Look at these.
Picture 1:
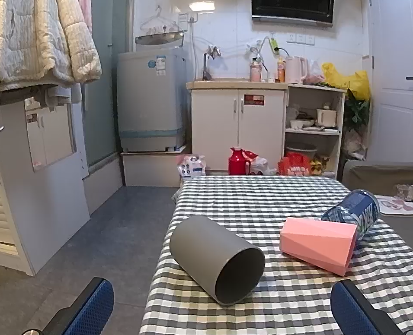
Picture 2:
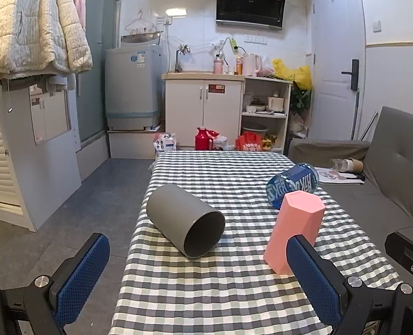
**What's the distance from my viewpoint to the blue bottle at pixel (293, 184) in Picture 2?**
1.2 ft

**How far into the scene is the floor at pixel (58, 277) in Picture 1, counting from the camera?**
3.3 ft

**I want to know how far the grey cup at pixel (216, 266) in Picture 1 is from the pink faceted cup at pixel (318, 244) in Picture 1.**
0.5 ft

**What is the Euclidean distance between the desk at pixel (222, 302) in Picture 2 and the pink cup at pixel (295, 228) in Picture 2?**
0.4 ft

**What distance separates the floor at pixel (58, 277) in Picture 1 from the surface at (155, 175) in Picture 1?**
4.0 ft

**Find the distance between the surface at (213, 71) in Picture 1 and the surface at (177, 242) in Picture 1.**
7.2 ft

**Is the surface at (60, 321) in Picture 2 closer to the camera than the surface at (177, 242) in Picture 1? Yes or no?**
yes

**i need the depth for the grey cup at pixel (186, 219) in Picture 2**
0.8 ft

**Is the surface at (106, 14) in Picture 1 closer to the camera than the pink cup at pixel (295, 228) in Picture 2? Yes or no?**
no

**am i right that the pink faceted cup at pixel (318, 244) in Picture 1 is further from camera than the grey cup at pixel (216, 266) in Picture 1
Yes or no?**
yes

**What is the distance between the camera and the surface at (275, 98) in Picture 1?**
6.3 ft

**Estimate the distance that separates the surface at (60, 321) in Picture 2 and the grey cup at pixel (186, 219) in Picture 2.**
0.7 ft

